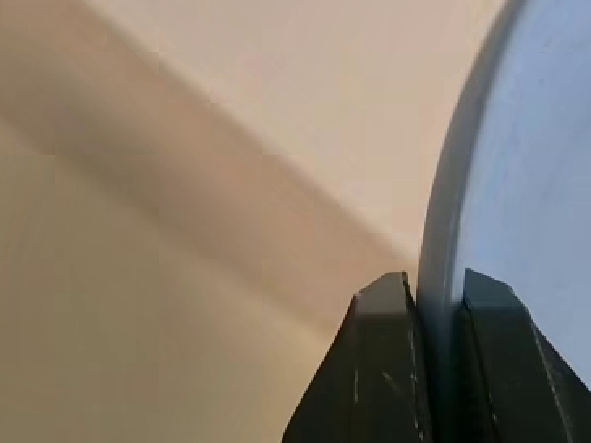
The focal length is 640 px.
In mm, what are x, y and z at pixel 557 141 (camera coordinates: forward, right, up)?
(123, 52, 16)

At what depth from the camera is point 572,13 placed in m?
0.12

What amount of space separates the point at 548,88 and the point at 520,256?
0.112 feet

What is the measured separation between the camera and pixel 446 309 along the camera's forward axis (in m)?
0.08

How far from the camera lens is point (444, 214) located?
3.30 inches

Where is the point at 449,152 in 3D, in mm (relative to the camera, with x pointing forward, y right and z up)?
(89, 22, 10)

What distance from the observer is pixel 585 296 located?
0.12 metres

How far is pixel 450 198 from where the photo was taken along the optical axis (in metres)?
0.08

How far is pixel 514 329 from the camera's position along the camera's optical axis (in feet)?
0.25

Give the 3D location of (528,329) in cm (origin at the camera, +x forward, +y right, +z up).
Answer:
(7.5, 2.8, -1.3)

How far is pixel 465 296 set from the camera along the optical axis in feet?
0.27

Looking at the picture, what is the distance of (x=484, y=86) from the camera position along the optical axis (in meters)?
0.09

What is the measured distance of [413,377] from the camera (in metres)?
0.07

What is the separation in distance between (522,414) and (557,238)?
0.219ft
